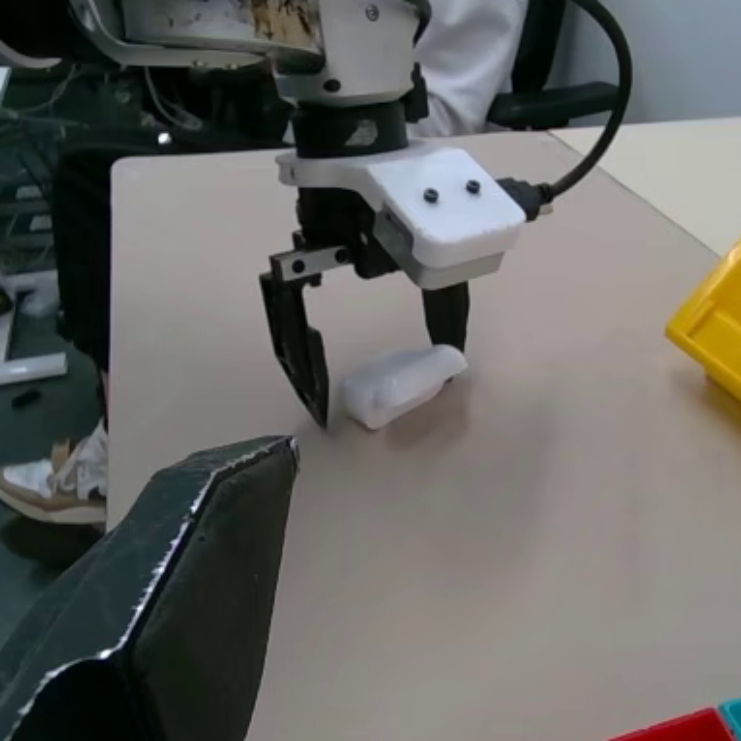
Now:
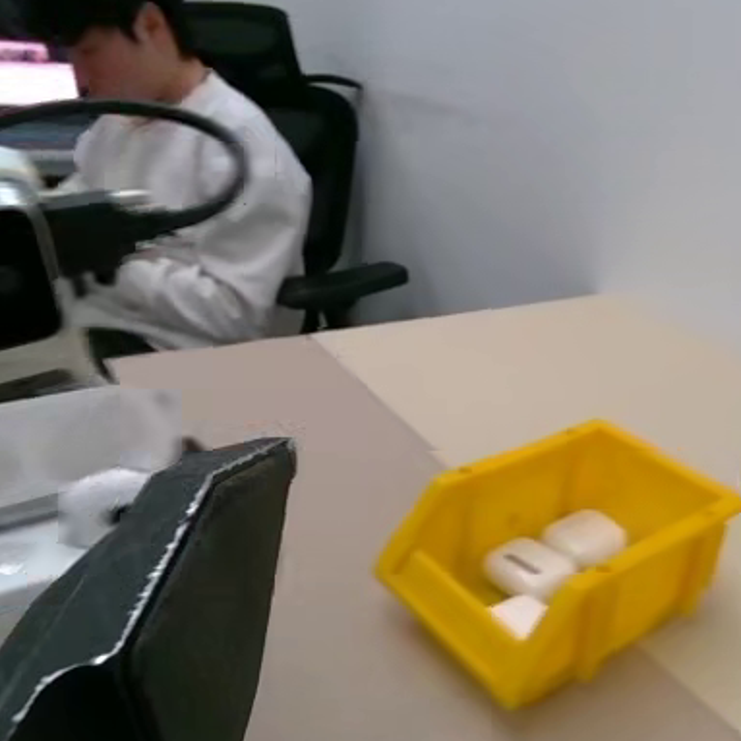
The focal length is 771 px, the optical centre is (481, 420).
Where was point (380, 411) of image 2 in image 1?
[632, 204]
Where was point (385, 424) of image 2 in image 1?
[641, 216]
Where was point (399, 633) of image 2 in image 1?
[690, 402]
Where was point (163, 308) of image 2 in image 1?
hidden
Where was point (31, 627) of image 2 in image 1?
on the gripper
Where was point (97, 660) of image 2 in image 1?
on the gripper
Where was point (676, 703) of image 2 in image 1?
out of view
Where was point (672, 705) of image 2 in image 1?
out of view
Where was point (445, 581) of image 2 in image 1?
out of view
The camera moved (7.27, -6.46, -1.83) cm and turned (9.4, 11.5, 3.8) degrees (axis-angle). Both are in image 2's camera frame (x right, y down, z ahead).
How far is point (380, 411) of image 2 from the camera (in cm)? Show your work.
In image 1: (632, 204)
Lens distortion: small
With the camera's turn undone = (632, 204) rotated by (-9.4, -11.5, -3.8) degrees = (463, 334)
Parallax in x = 463 - 380 = 83 px
Pixels from centre = 463 - 481 = -18 px
Depth = (focal length * move right - pixels from centre * move ahead) / parallax = (771 * 7.27 - (-18) * (-1.83)) / 83 = (5605.17 - 32.94) / 83 = 5572.23 / 83 = 67.1 cm
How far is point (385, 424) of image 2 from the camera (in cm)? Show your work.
In image 1: (641, 216)
Lens distortion: small
With the camera's turn undone = (641, 216) rotated by (-9.4, -11.5, -3.8) degrees = (472, 345)
Parallax in x = 472 - 385 = 87 px
Pixels from centre = 472 - 481 = -9 px
Depth = (focal length * move right - pixels from centre * move ahead) / parallax = (771 * 7.27 - (-9) * (-1.83)) / 87 = (5605.17 - 16.47) / 87 = 5588.7 / 87 = 64.2 cm
